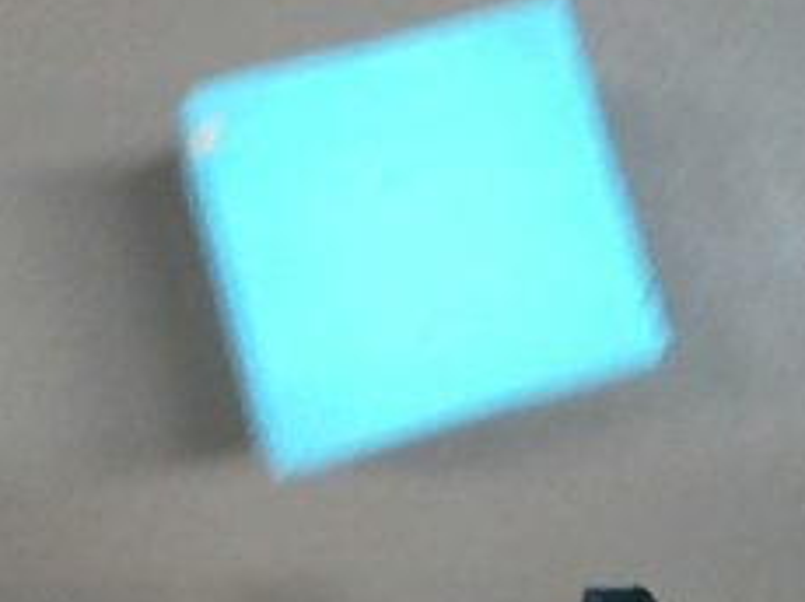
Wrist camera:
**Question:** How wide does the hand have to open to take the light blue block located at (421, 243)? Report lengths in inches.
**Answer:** About 2.5 inches.

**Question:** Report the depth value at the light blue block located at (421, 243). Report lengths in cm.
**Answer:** It's 20.7 centimeters away.

